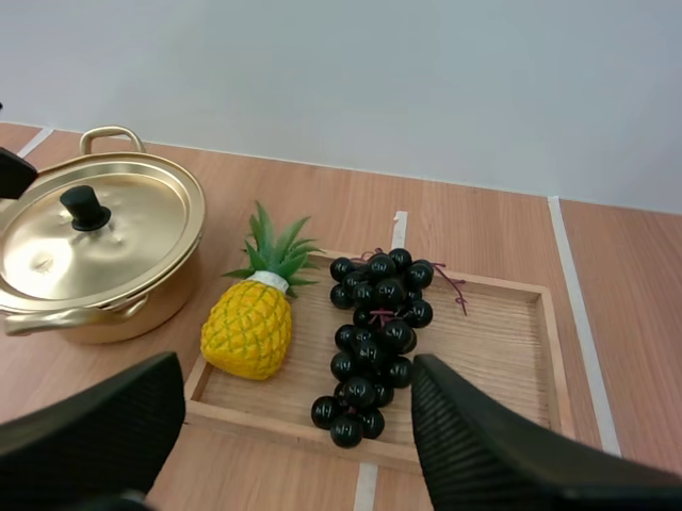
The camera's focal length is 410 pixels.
Give a pixel on the pineapple, and its distance along the optical axis in inches.

(x=250, y=329), 10.5 in

Point to the tray.

(x=496, y=357)

which of pixel (x=311, y=351) and pixel (x=538, y=85) does the camera see from farther away
Reply in plain English.

Pixel (x=538, y=85) is farther.

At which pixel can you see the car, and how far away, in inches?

I'd need a view that shows the car, and this one doesn't.

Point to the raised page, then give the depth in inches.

No raised page in view, so I can't say.

Less than 20 in between the lens and the pot?

yes

